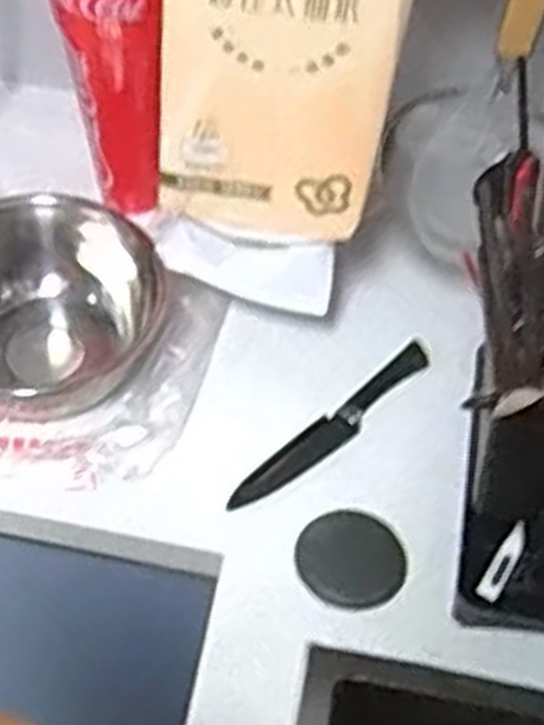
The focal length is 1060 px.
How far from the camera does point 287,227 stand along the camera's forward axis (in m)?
0.830

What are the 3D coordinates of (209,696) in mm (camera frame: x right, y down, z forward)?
(-44, 235, 726)

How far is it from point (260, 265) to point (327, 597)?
0.273m

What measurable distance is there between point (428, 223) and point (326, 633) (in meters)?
0.333

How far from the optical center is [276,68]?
72.4 cm

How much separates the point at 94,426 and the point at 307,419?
175mm

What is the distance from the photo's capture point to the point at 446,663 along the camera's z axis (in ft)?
2.492

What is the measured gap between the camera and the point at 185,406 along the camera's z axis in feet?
2.899

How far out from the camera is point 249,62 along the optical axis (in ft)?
2.368

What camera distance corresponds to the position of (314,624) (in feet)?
2.531

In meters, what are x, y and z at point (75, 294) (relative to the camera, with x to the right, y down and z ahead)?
(-0.173, -0.059, 0.922)

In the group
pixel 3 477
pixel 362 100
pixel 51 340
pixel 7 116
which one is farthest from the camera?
pixel 7 116

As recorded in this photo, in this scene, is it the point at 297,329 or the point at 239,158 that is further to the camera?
the point at 297,329

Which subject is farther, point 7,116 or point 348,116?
point 7,116

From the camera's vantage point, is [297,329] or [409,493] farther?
[297,329]

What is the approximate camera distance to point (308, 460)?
855 mm

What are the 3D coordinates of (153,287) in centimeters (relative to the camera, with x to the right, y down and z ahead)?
(-9.8, -6.0, 87.3)

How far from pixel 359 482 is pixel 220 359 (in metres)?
0.167

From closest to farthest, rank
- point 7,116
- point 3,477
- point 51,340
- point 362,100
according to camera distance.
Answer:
point 362,100, point 3,477, point 51,340, point 7,116

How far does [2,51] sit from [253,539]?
56.1 cm

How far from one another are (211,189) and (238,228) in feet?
0.147

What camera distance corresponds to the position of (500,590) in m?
0.757

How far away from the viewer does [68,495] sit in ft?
2.710
